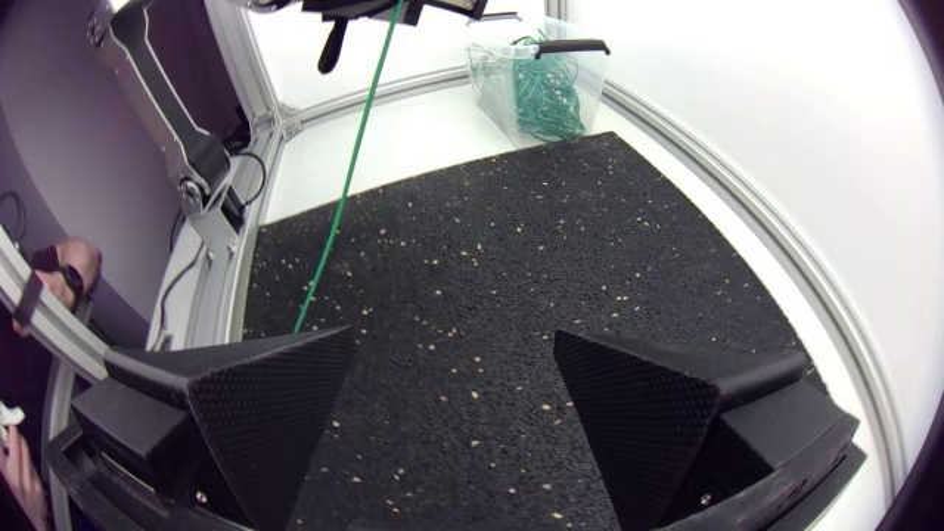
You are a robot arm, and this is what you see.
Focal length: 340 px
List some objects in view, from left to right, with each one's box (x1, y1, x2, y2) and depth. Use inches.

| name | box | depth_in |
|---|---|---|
| black speckled rubber mat | [245, 134, 802, 531] | 9.8 |
| clear plastic bin | [468, 18, 609, 148] | 16.4 |

